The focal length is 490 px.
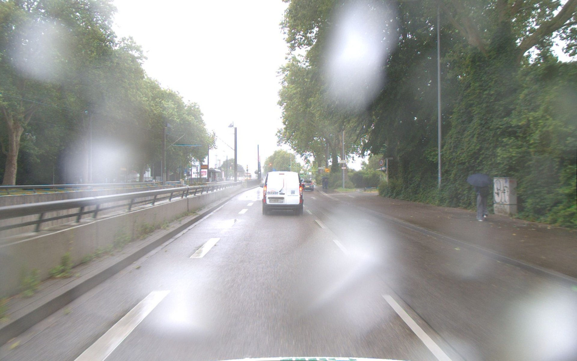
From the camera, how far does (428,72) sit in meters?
34.2

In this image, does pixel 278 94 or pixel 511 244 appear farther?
pixel 278 94

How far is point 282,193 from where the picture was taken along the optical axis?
19735mm

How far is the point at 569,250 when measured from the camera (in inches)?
385

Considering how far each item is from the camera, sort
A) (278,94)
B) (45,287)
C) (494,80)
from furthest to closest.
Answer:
(278,94) > (494,80) > (45,287)

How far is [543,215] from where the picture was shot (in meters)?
16.2

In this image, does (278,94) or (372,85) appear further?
(278,94)

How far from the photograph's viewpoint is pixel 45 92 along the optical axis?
1742 inches

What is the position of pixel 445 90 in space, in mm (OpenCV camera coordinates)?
(8680, -4746, 27693)

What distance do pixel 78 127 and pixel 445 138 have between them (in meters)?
51.8

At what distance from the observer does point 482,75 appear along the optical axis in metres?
21.0

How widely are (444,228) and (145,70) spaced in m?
45.4

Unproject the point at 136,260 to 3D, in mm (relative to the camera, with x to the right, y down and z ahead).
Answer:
(-2903, 1469, 9007)

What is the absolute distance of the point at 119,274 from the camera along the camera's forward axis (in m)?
7.74

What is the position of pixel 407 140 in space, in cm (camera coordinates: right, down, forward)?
(692, -212, 2931)

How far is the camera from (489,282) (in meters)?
7.48

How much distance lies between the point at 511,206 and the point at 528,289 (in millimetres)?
12357

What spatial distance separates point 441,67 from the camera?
2891cm

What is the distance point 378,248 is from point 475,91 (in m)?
12.8

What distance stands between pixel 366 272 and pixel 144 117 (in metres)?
64.6

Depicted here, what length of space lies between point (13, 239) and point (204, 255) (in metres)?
4.05

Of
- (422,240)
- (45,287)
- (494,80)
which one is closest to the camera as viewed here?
(45,287)

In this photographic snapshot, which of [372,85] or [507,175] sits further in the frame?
[372,85]
